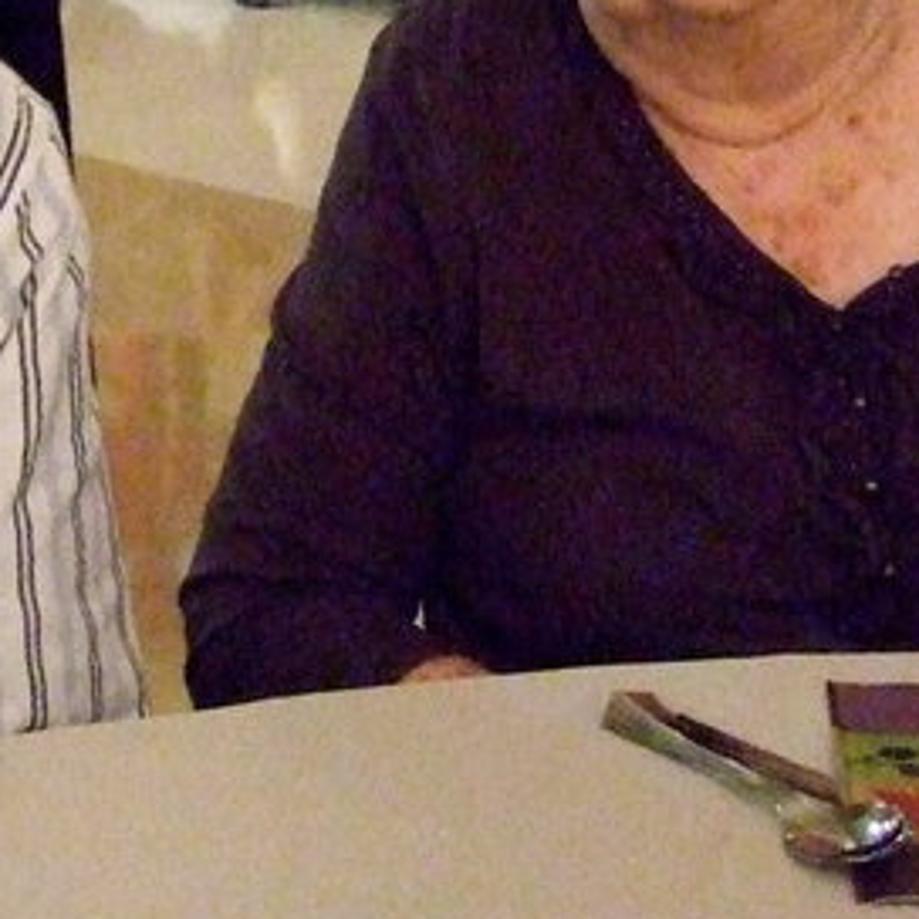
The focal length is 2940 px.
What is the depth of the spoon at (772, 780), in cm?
106.1
